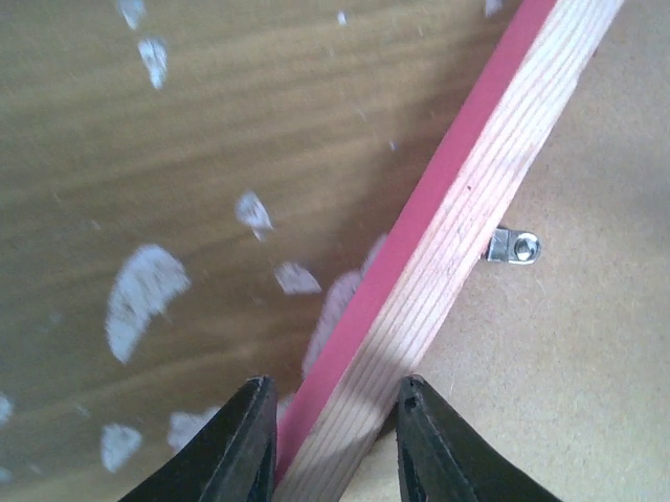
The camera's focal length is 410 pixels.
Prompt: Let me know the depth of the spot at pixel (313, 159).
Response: approximately 98 mm

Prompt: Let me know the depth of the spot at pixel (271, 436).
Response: approximately 92 mm

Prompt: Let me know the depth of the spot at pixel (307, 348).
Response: approximately 103 mm

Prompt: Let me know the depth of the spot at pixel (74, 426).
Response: approximately 93 mm

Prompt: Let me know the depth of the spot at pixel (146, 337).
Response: approximately 94 mm

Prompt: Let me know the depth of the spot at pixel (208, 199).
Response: approximately 94 mm

